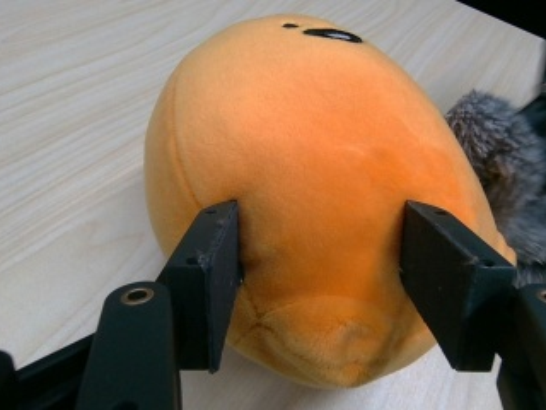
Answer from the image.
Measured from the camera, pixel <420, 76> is 30.9 cm away.
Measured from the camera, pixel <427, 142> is 9.5 cm away.
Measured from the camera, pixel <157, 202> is 10.5 cm away.
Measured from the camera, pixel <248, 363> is 15.1 cm away.
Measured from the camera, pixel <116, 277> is 16.7 cm away.
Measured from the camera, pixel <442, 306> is 7.4 cm away.
